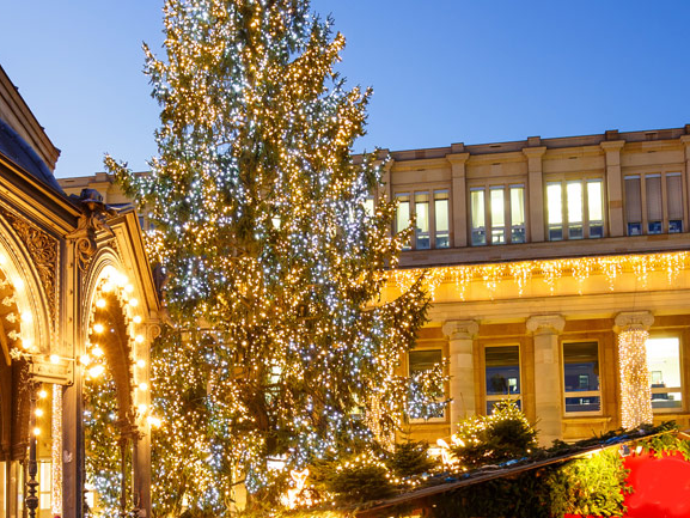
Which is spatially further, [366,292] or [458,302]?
[458,302]

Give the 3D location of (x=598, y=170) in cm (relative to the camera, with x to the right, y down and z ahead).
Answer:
(998, -349, 6002)

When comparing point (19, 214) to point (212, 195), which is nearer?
point (19, 214)

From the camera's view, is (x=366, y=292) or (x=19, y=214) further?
(x=366, y=292)

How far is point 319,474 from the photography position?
20916mm

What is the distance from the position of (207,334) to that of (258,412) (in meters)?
1.91

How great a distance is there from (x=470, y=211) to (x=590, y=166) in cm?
499

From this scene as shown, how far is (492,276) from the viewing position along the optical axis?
5091 cm

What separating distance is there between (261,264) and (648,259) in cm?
2260

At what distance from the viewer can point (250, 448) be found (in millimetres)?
29355

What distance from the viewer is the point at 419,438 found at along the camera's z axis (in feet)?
188

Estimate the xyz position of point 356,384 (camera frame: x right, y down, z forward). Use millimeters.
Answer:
(235, 2561, 30549)

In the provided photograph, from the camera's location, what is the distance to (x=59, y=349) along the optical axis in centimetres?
1390

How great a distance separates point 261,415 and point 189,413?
4.75 ft

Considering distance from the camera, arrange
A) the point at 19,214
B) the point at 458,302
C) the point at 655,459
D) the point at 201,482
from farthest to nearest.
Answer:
the point at 458,302, the point at 201,482, the point at 655,459, the point at 19,214

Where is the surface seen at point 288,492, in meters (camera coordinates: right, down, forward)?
(-1.10, 4.53, 29.01)

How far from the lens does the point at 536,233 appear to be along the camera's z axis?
59.4 m

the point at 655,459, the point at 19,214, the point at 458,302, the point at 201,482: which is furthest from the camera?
the point at 458,302

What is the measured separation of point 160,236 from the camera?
30.7 meters

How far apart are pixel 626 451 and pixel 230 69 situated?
639 inches

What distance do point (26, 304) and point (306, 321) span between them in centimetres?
1641

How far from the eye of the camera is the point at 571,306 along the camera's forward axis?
50.4 m

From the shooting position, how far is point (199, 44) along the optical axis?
31.5 metres
